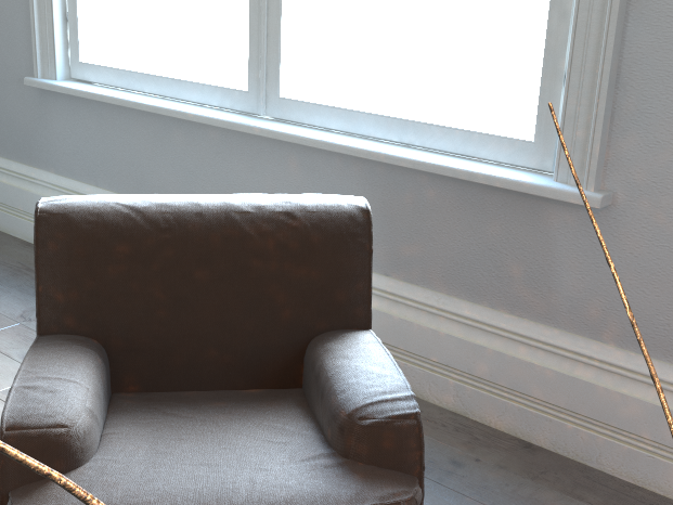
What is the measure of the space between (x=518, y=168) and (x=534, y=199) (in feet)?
0.38

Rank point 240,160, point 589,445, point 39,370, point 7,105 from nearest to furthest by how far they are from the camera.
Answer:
point 39,370, point 589,445, point 240,160, point 7,105

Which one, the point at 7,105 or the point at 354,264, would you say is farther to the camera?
the point at 7,105

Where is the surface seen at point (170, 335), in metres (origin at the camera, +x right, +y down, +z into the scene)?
(-0.39, 0.19, 2.21)

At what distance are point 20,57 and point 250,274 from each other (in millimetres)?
2493

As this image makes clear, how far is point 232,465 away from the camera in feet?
5.90

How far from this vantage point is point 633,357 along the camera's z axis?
8.58ft

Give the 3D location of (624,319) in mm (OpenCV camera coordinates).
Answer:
(770, 179, 2621)

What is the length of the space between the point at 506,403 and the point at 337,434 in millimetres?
1136

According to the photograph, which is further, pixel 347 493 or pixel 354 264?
pixel 354 264

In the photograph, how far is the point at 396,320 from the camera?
3079 millimetres

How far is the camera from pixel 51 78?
4062mm

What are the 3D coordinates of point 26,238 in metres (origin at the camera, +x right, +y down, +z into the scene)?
(-1.45, -0.06, 4.42)

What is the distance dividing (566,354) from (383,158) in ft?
2.59

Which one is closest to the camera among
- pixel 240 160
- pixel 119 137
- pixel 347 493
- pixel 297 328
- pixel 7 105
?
pixel 347 493

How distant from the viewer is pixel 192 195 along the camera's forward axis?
230 centimetres

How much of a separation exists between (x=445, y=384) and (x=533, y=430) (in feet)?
1.02

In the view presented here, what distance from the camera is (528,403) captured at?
2.83 meters

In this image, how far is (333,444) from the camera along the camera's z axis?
1883 mm

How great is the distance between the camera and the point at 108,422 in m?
2.03

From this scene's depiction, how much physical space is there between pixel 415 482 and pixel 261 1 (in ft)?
6.45

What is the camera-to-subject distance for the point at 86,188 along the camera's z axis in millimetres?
4075

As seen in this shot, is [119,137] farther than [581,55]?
Yes
